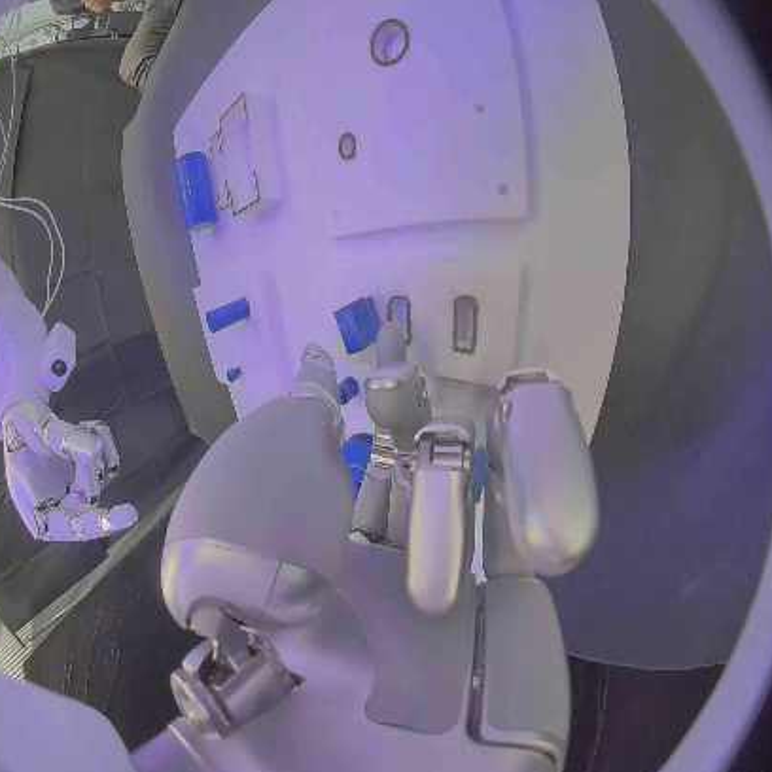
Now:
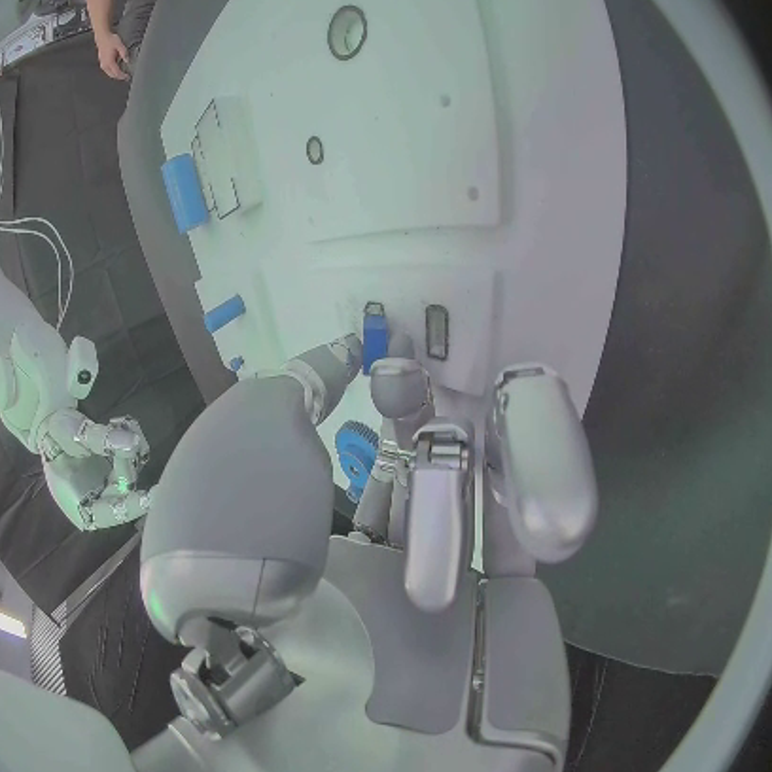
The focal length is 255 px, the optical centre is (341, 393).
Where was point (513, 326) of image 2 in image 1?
[537, 316]
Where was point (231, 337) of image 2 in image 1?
[230, 344]
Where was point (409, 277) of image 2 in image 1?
[438, 269]
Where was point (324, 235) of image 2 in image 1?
[350, 230]
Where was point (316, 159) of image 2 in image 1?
[348, 155]
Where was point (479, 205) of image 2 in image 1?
[509, 200]
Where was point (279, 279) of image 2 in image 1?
[291, 280]
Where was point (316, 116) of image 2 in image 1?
[352, 114]
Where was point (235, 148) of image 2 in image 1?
[260, 142]
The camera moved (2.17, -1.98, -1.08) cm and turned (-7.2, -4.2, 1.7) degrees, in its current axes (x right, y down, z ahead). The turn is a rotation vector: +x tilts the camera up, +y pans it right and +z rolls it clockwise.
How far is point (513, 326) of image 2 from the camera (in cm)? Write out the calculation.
Match in image 1: (537, 316)
Lens distortion: too large to triangulate
Depth ≈ 9.8 cm
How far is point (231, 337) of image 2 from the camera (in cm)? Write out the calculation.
Match in image 1: (230, 344)
Lens distortion: too large to triangulate
Depth ≈ 28.0 cm
